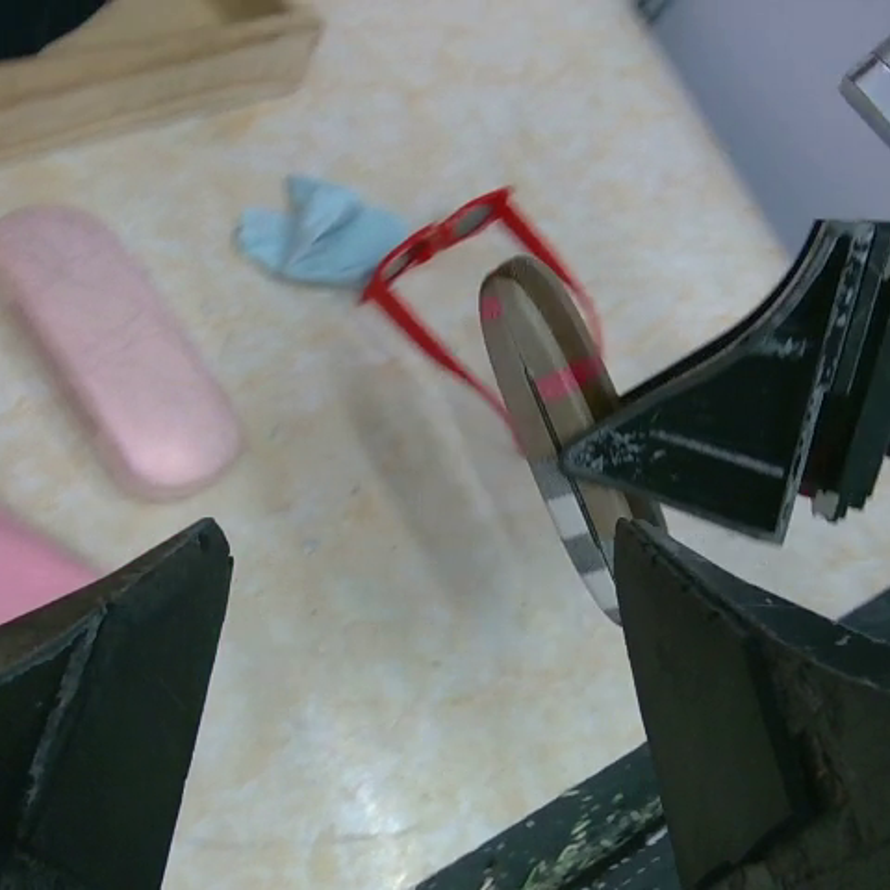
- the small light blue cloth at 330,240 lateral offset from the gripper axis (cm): left: 5.8
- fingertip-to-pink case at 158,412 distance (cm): 21.6
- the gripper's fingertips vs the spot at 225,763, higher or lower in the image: higher
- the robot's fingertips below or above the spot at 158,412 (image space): below
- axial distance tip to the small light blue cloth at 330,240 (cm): 30.4
